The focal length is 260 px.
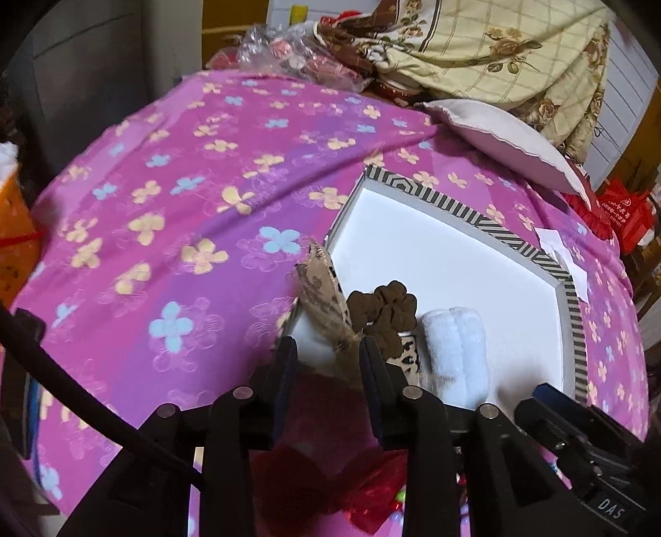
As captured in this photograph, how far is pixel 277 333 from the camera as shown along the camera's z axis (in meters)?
0.188

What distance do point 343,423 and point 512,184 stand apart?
55.3 cm

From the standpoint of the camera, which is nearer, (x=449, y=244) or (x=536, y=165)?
(x=449, y=244)

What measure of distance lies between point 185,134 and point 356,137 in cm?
28.0

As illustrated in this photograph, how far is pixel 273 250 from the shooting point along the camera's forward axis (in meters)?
0.231

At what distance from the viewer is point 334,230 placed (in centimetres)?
22.7

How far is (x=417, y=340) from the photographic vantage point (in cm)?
19.2

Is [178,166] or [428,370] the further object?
[178,166]

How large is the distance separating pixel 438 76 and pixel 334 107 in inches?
16.99

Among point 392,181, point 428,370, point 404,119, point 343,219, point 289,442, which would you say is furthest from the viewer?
point 404,119

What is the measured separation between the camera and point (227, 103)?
39.1cm

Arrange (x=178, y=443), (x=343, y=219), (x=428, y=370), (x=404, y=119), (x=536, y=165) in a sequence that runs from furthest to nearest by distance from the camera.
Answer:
(x=404, y=119), (x=536, y=165), (x=343, y=219), (x=428, y=370), (x=178, y=443)

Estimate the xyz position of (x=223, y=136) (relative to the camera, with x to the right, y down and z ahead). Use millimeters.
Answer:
(-162, -203, 333)

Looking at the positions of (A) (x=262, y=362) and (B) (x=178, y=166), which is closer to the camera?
(A) (x=262, y=362)

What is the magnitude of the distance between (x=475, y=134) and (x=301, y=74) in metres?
0.498

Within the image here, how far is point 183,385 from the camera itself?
15.1 centimetres

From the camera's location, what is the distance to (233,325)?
18.5cm

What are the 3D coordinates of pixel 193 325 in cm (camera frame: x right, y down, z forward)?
(-10.7, 4.4, 17.8)

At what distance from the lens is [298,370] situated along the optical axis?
175 millimetres

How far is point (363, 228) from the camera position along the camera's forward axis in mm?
262

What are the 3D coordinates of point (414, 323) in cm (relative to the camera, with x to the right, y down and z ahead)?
(6.6, 4.2, 19.1)

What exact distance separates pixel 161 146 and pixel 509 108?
0.939 m

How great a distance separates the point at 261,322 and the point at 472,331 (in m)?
0.160
